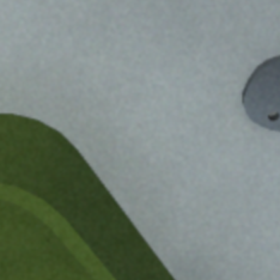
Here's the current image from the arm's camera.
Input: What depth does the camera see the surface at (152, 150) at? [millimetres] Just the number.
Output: 207
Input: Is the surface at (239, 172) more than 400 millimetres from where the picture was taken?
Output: Nope
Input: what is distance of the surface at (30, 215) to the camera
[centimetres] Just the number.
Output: 22.1
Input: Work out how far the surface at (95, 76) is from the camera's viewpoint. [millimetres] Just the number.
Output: 191
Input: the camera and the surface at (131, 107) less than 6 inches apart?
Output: Nope
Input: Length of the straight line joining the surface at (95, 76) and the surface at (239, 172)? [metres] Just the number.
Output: 0.067
